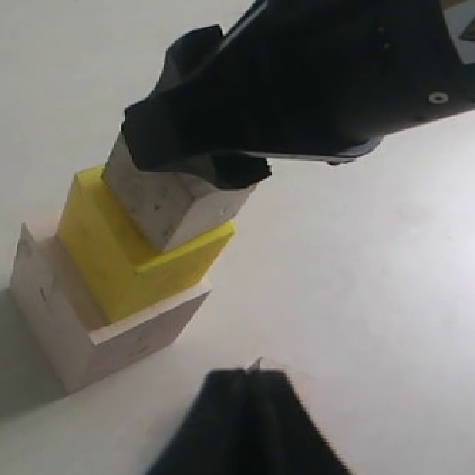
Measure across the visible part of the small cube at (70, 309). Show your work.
Real size: about 10.2 cm
Edge pixels: (11, 285), (164, 347)
Size in the image = sqrt((164 - 11)^2 + (347 - 285)^2) = 165 px
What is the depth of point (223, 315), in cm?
49.0
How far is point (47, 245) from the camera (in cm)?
37.9
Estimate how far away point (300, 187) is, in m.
0.581
